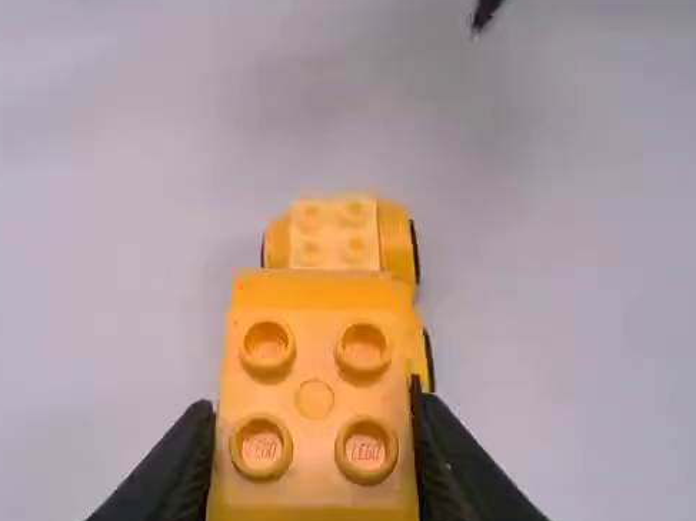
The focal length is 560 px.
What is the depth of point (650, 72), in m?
0.284
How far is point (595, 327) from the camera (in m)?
0.204
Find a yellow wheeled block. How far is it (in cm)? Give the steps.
Position in the image: (315, 484)
Edges: (217, 416), (409, 419)
Apparent size = sqrt((409 - 217)^2 + (419 - 416)^2) = 192 px
Real size: about 3.0 cm
Depth = focal length * real size / apparent size = 560 * 3.0 / 192 = 8.8 cm
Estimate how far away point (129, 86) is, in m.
0.344
